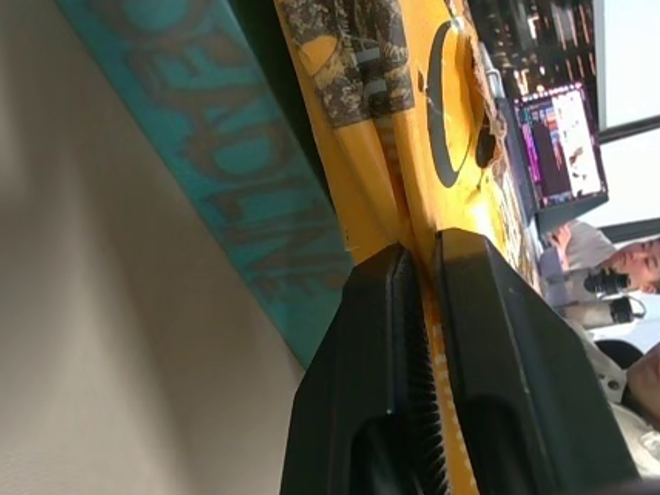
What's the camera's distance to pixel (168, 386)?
15 cm
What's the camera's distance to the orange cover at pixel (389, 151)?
9 cm
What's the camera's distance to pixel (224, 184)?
15 cm
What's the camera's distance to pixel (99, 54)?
13 cm
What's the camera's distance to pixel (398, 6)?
9 cm
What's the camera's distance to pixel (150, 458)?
14 cm
